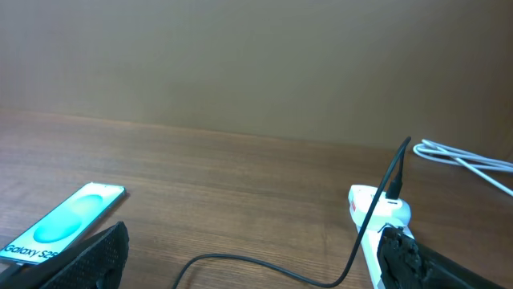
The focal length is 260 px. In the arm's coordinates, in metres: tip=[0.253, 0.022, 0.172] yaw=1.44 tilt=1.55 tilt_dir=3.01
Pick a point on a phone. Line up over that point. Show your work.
Phone: pixel (59, 229)
Going straight down, the gripper lands: below the picture
Gap right in the picture ≈ -0.232 m
Gap up in the picture ≈ 0.171 m
Picture right, in the arm's axes = (cos(yaw), sin(yaw)) = (cos(1.44), sin(1.44)) = (0.130, 0.991)
Picture up, in the arm's axes = (-sin(yaw), cos(yaw)) = (-0.991, 0.130)
Move = gap right × picture right + gap up × picture up = -0.232 × (0.130, 0.991) + 0.171 × (-0.991, 0.130) = (-0.200, -0.208) m
Target = tip + move = (0.253, 0.022) + (-0.200, -0.208) = (0.053, -0.186) m
Distance to move = √((-0.200)² + (-0.208)²) = 0.289 m
Lined up before moving (within 0.02 m)? 0.289 ≥ 0.02, so no
